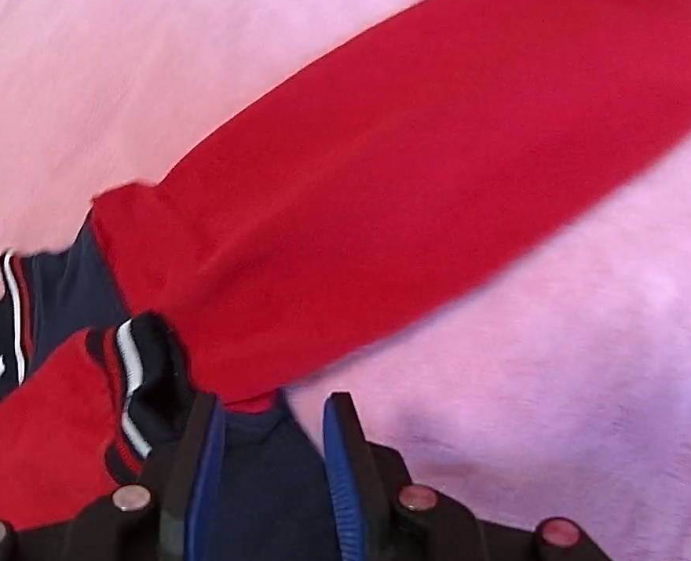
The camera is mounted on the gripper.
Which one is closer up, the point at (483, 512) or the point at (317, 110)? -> The point at (483, 512).
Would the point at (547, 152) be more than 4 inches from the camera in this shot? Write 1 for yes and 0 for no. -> 1
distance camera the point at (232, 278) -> 6.9 inches.
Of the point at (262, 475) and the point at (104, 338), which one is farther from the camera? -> The point at (104, 338).
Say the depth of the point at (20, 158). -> 11.1 inches.
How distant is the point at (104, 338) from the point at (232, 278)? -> 3.0 inches.
